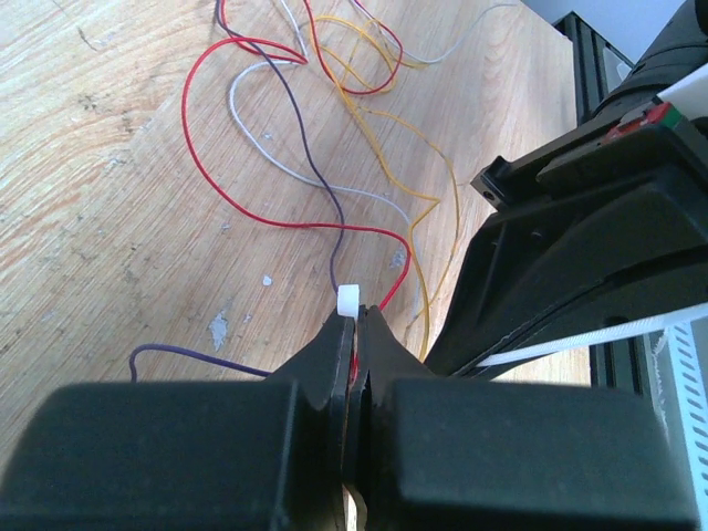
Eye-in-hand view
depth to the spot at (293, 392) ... 0.039 metres
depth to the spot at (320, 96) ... 0.291 metres
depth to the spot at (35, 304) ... 0.169 metres
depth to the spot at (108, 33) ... 0.234 metres
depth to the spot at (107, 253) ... 0.188 metres
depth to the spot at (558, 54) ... 0.516 metres
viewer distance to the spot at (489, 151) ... 0.362 metres
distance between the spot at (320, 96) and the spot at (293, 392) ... 0.283 metres
